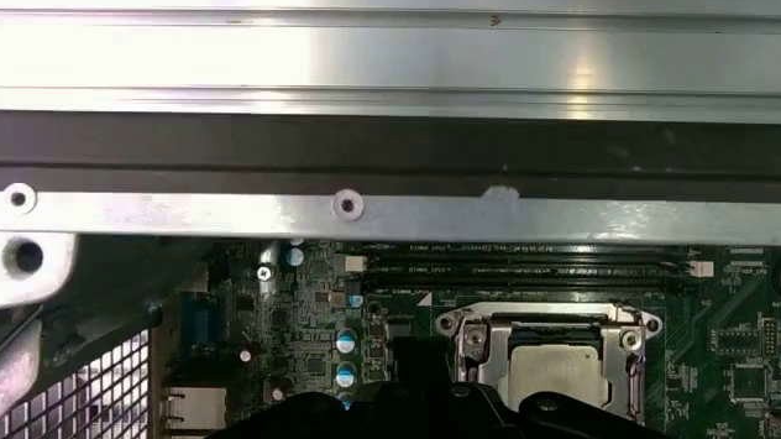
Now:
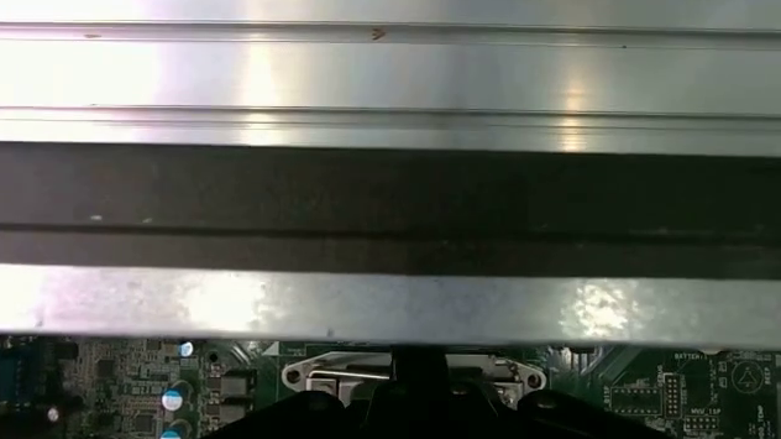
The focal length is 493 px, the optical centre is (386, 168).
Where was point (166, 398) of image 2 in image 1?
[340, 342]
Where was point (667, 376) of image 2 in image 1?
[766, 321]
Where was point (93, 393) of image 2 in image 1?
[269, 340]
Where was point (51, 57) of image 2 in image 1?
[198, 41]
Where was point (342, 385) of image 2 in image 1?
[494, 330]
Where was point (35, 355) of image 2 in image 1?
[219, 307]
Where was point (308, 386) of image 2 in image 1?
[460, 331]
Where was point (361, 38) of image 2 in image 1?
[480, 25]
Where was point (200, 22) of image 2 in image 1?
[336, 9]
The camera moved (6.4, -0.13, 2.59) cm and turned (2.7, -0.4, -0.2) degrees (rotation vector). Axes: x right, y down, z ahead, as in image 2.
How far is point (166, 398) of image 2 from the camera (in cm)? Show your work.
Match in image 1: (340, 342)
Lens distortion: small
With the camera's turn undone = (340, 342) rotated by (-2.7, 0.4, 0.2) degrees = (342, 368)
Parallax in x = 342 - 166 = 176 px
Pixels from centre = 342 - 386 = -44 px
Depth = (focal length * move right - pixels from centre * move ahead) / parallax = (493 * 6.4 - (-44) * 2.59) / 176 = (3155.2 - (-113.96)) / 176 = 3269.16 / 176 = 18.6 cm
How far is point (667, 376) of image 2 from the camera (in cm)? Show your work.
Match in image 1: (766, 321)
Lens distortion: small
With the camera's turn undone = (766, 321) rotated by (-2.7, 0.4, 0.2) degrees = (777, 349)
Parallax in x = 777 - 667 = 110 px
Pixels from centre = 777 - 386 = 391 px
Depth = (focal length * move right - pixels from centre * move ahead) / parallax = (493 * 6.4 - 391 * 2.59) / 110 = (3155.2 - 1012.69) / 110 = 2142.51 / 110 = 19.5 cm
